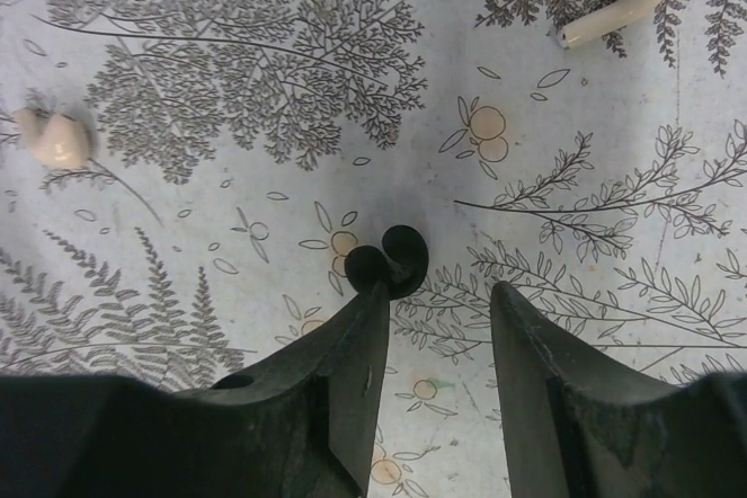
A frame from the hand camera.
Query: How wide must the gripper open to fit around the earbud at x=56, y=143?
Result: 23 millimetres
